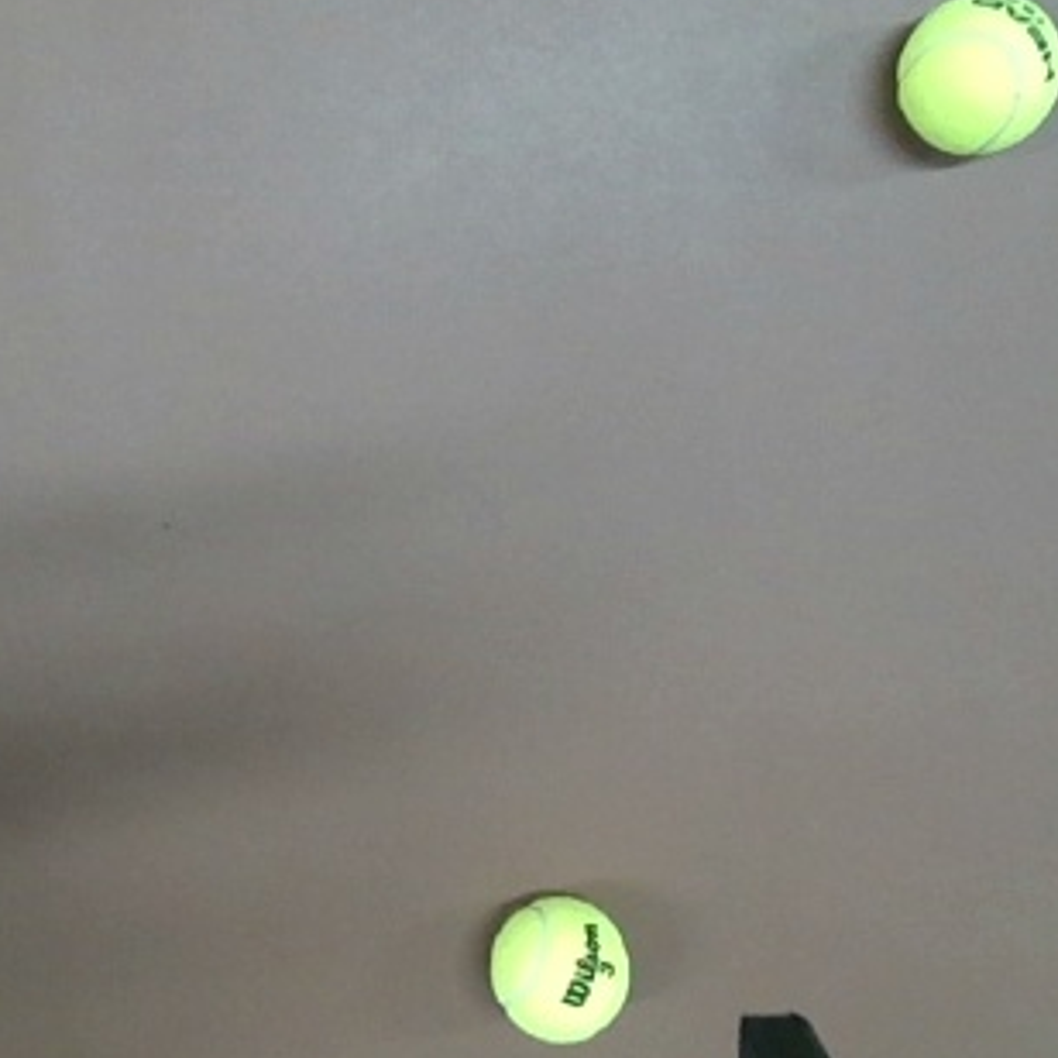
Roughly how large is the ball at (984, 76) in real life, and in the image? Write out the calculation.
True span ≈ 6.6 cm
Edges: (926, 18), (1035, 127)
Apparent span = √((1035 − 926)² + (127 − 18)²) = 154 px
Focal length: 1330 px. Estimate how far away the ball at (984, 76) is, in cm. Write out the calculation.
Depth = focal length × true span / apparent span = 1330 × 6.6 / 154 = 57.0 cm
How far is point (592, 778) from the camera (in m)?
0.668
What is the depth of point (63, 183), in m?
0.597
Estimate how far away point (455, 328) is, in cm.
61.7
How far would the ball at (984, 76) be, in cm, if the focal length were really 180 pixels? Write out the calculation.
Depth = focal length × true span / apparent span = 180 × 6.6 / 154 = 7.7 cm
